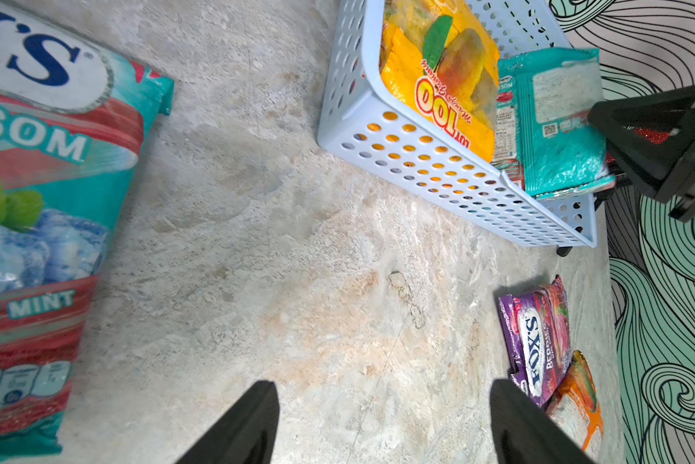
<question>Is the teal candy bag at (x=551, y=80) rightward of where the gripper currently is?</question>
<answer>yes</answer>
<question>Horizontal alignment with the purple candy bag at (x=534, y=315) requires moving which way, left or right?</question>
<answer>right</answer>
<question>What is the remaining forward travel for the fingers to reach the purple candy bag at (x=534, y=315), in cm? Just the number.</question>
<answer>19.1</answer>
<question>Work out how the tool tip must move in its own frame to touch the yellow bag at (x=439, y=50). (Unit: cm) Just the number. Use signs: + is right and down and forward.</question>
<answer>(4.3, -11.1, 19.1)</answer>
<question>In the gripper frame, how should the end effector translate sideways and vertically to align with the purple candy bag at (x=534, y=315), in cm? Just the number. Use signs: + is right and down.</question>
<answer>(18.0, 13.8)</answer>
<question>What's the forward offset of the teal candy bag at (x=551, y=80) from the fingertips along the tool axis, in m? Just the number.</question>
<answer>0.248</answer>
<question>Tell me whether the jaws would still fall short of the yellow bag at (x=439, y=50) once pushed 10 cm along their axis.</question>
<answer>yes</answer>
